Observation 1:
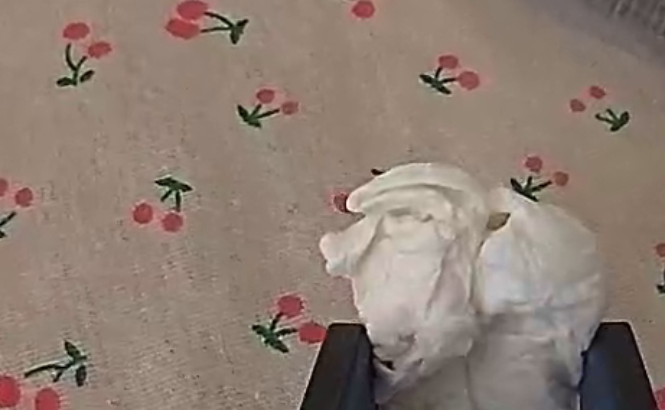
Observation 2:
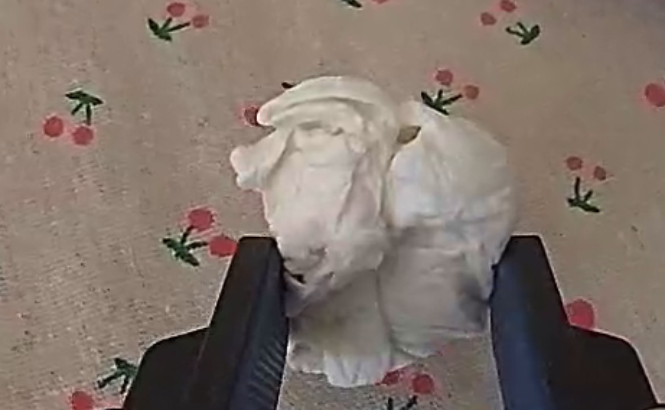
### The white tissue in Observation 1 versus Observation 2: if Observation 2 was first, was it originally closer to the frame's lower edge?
no

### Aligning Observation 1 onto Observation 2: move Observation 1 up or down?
up

